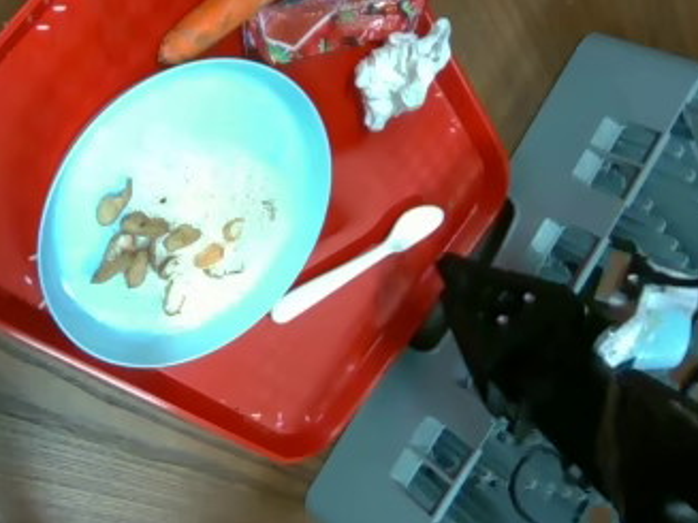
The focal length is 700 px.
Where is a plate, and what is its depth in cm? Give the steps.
Pixel: (218, 114)
Opposite edges: (65, 332), (304, 93)
Size in pixels = sqrt((304 - 65)^2 + (332 - 93)^2) = 338 px
Actual size: about 18.2 cm
Distance from the camera = focal length * actual size / size in pixels = 700 * 18.2 / 338 = 37.7 cm
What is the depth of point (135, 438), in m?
0.441
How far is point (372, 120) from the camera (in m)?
0.446
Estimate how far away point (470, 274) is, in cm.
43.0
